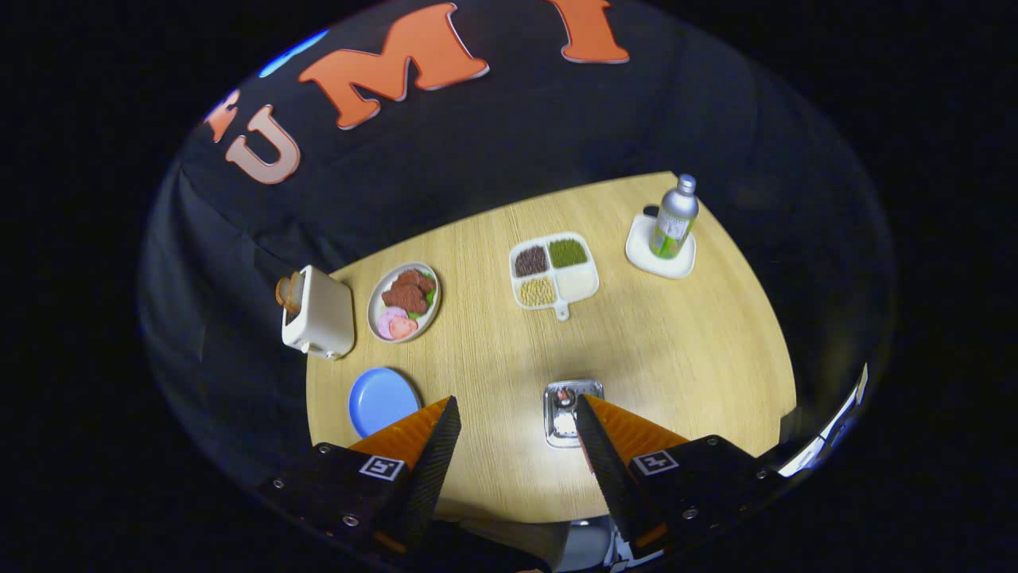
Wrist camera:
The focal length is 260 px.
the small white divided dish at (x=570, y=275) span across: 15.5 centimeters
spatial distance the small white divided dish at (x=570, y=275) to the blue plate at (x=383, y=396): 43.8 centimeters
distance from camera to the blue plate: 42.5 centimeters
